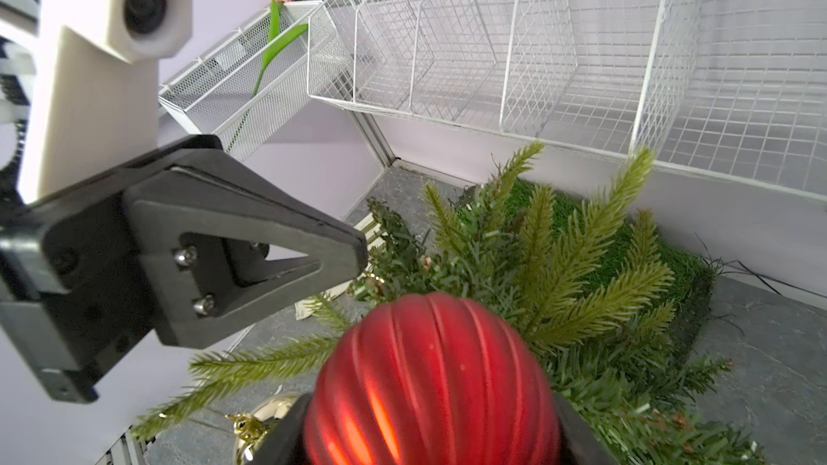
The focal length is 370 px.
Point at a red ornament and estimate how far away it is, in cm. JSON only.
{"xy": [431, 431], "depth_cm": 6.4}
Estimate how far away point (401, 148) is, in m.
0.860
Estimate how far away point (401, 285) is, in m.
0.157
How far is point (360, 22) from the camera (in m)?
0.594
